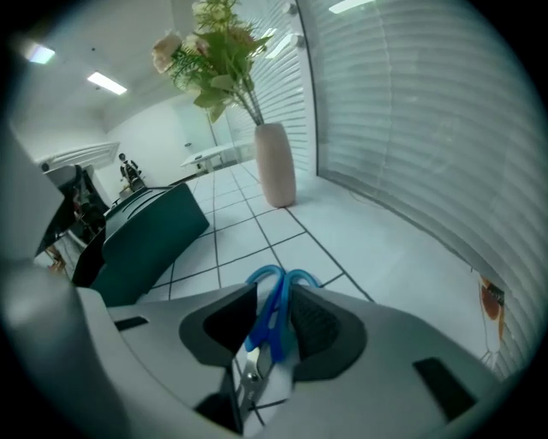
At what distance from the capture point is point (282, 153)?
163 mm

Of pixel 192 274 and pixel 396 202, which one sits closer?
pixel 192 274

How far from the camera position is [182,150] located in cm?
309.0

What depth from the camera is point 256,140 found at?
15.5cm

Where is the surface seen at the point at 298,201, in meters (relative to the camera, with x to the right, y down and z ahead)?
(0.040, -0.035, 0.228)

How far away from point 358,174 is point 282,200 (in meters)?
0.180

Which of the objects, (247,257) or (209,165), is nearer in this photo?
(247,257)

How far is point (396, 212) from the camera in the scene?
177 mm

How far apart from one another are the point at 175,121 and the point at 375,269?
4759 mm

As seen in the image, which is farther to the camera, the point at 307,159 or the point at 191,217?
the point at 307,159

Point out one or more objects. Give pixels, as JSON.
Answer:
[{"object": "dark green container", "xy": [146, 241]}]

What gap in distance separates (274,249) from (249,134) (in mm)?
765

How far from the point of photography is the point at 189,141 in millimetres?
3047

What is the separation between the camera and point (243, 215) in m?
0.217

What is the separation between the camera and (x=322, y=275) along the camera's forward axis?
118 millimetres

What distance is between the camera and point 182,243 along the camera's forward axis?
16.3cm

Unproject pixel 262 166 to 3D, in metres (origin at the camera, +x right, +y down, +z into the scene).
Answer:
(-0.019, -0.077, 0.175)

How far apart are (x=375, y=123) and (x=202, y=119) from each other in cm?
452.4
